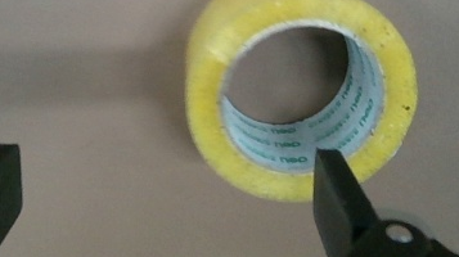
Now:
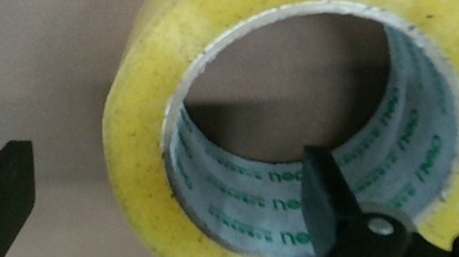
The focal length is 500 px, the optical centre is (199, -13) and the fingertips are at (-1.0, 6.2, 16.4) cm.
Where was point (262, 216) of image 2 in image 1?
[269, 149]
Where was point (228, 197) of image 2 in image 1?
[248, 137]
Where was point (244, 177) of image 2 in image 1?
[257, 130]
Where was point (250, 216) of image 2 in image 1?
[262, 148]
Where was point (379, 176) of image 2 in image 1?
[339, 127]
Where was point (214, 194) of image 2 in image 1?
[241, 134]
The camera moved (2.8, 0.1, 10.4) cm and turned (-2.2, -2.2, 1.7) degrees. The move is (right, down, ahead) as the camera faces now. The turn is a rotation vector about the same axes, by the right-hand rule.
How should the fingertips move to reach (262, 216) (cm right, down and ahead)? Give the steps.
Match in image 1: (269, 149)
Lens distortion: small
With the camera's turn undone = (269, 149) rotated by (2.2, 2.2, -1.7) degrees = (292, 127)
Shift in y = 127 − 216 = -89 px
Pixels from centre = 127 − (-13) = 140 px
Depth = (focal length × move down − pixels from centre × move ahead) / shift = (500 × 0.1 − 140 × 10.4) / (-89) = (50 − 1456) / (-89) = -1406 / (-89) = 15.8 cm
Right of the camera = (x − centre x) × depth / focal length = (262 − 199) × 15.8 / 500 = 2.0 cm
Down from the camera = (y − centre y) × depth / focal length = (216 − (-13)) × 15.8 / 500 = 7.2 cm
From the fingertips = (right, down, depth) − fingertips = (2.0, 7.2, 15.8) − (-1.0, 6.2, 16.4) = (3.0, 1.0, -0.6) cm
Between the fingers? maybe
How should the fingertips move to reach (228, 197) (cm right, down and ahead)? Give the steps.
Match in image 1: (248, 137)
Lens distortion: small
With the camera's turn undone = (248, 137) rotated by (2.2, 2.2, -1.7) degrees = (271, 115)
Shift in y = 115 − 197 = -82 px
Pixels from centre = 115 − (-13) = 128 px
Depth = (focal length × move down − pixels from centre × move ahead) / shift = (500 × 0.1 − 128 × 10.4) / (-82) = (50 − 1331.2) / (-82) = -1281.2 / (-82) = 15.6 cm
Right of the camera = (x − centre x) × depth / focal length = (228 − 199) × 15.6 / 500 = 0.9 cm
Down from the camera = (y − centre y) × depth / focal length = (197 − (-13)) × 15.6 / 500 = 6.6 cm
From the fingertips = (right, down, depth) − fingertips = (0.9, 6.6, 15.6) − (-1.0, 6.2, 16.4) = (1.9, 0.4, -0.8) cm
Between the fingers? yes
